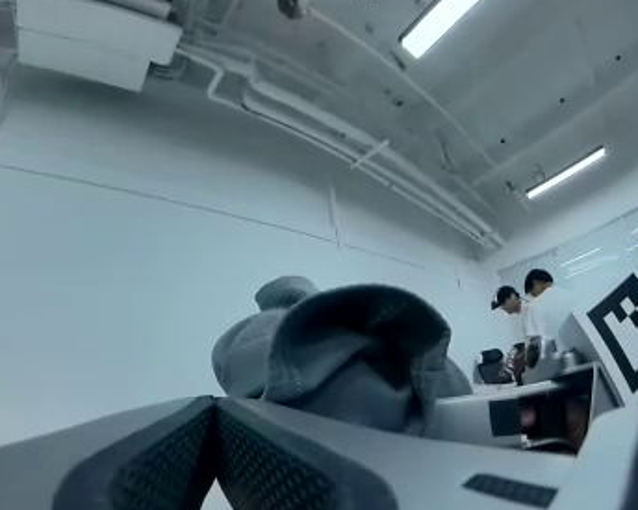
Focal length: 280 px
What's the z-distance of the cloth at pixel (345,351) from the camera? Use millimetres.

Roughly 128 millimetres

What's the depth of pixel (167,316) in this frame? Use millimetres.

Roughly 1293 millimetres

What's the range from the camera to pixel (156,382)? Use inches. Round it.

Roughly 45 inches

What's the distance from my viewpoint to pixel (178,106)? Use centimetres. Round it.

Roughly 191 centimetres

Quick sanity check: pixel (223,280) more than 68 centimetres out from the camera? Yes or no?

Yes

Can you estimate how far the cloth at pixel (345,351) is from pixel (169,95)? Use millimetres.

Roughly 2530 millimetres

